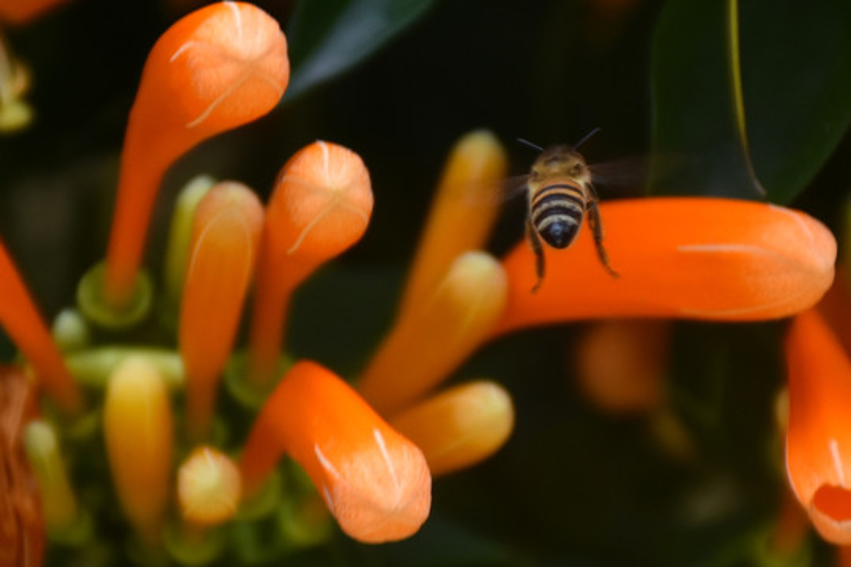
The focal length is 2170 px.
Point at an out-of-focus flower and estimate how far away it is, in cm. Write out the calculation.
Location: (216, 292)
Edges: (191, 437), (232, 181)
Apparent size = √((232 − 191)² + (437 − 181)²) = 259 px
Real size ≈ 2.0 cm
Depth = focal length × real size ÷ apparent size = 2170 × 2.0 ÷ 259 = 16.8 cm
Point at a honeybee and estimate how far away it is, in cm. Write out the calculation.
Location: (561, 203)
Edges: (539, 287), (560, 145)
Apparent size = √((560 − 539)² + (287 − 145)²) = 144 px
Real size ≈ 1.2 cm
Depth = focal length × real size ÷ apparent size = 2170 × 1.2 ÷ 144 = 18.1 cm
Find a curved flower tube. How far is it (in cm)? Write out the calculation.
Location: (678, 263)
Edges: (511, 282), (836, 248)
Apparent size = √((836 − 511)² + (282 − 248)²) = 327 px
Real size ≈ 2.5 cm
Depth = focal length × real size ÷ apparent size = 2170 × 2.5 ÷ 327 = 16.6 cm
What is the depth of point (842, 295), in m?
0.181
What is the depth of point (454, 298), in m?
0.174
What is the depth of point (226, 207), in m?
0.169
